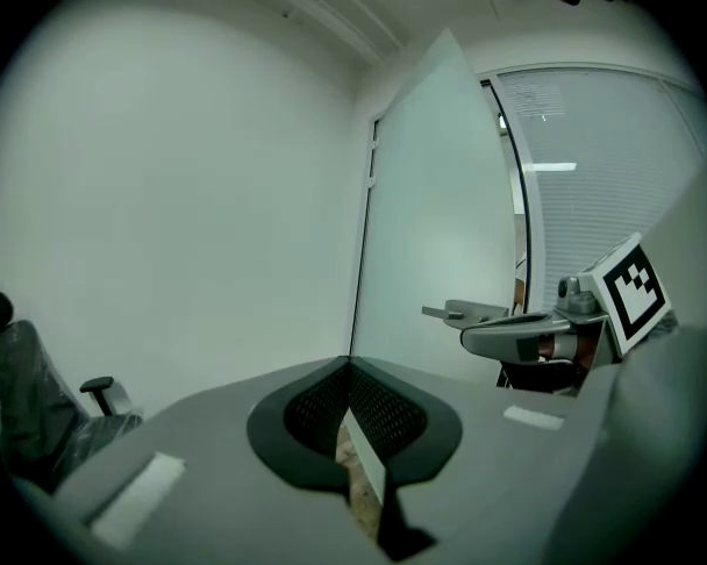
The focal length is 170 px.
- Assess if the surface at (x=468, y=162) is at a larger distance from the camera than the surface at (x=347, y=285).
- No.
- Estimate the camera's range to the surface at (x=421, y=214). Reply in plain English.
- Looks like 80.9 centimetres.
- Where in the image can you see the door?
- (x=440, y=224)
